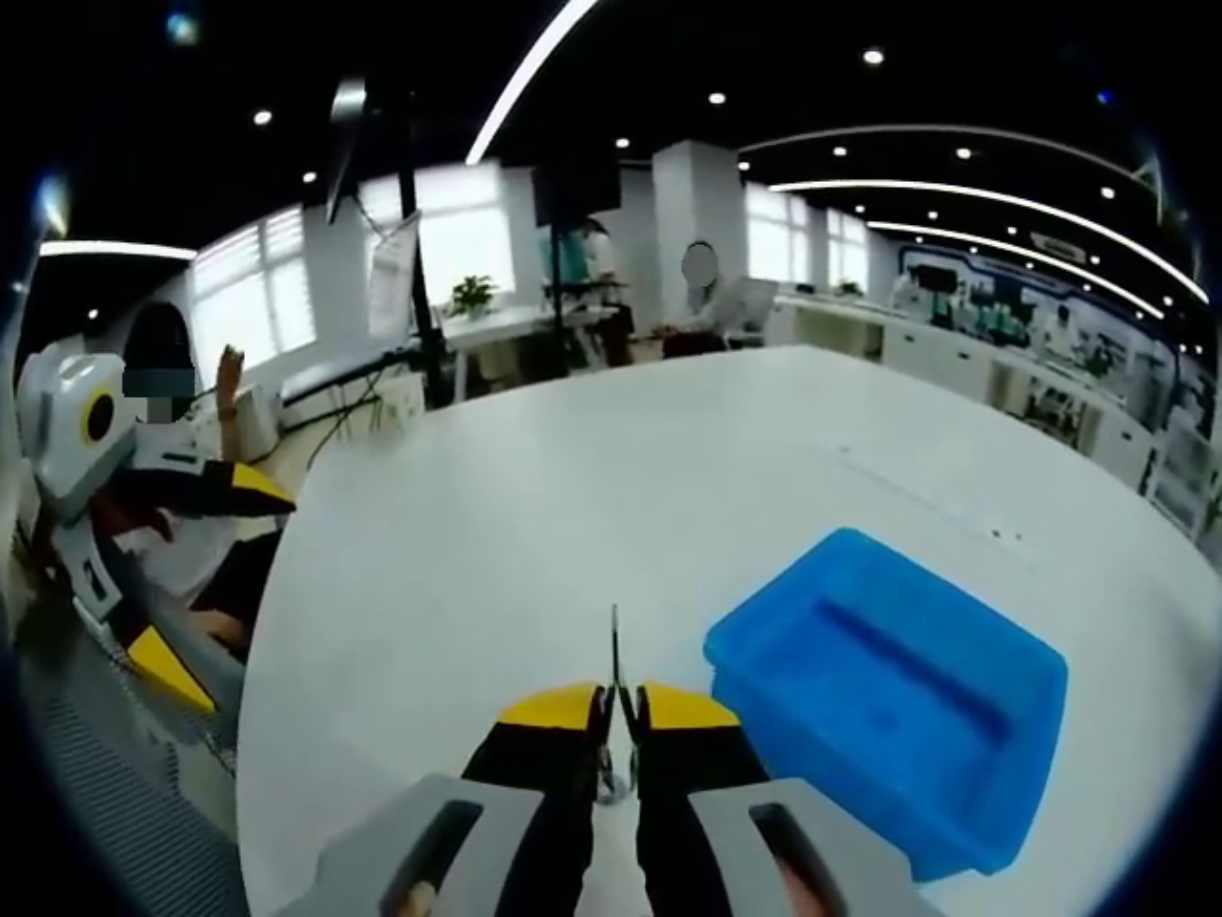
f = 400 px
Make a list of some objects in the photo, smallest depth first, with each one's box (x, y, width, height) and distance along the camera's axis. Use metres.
1. black monitor: [533, 147, 88, 84], 1.400 m
2. white office chair: [724, 279, 55, 71], 2.035 m
3. green potted plant: [449, 275, 46, 44], 2.709 m

